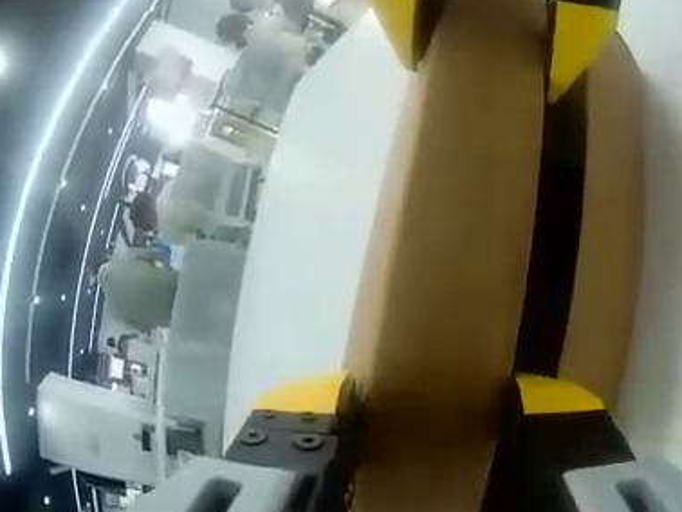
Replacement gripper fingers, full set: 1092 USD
Is the surface at (150, 146) located more distant from the camera compared to the surface at (269, 64)? (Y/N)
Y
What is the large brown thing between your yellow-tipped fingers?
Probably a cardboard box
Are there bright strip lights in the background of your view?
Yes, long bright strips of light run along the left side.
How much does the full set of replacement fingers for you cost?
1092 USD
distance camera the spot at (451, 226)
Tell me briefly.
Maybe 0.11 m.
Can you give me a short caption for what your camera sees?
Gripper around brown cardboard in a bright room
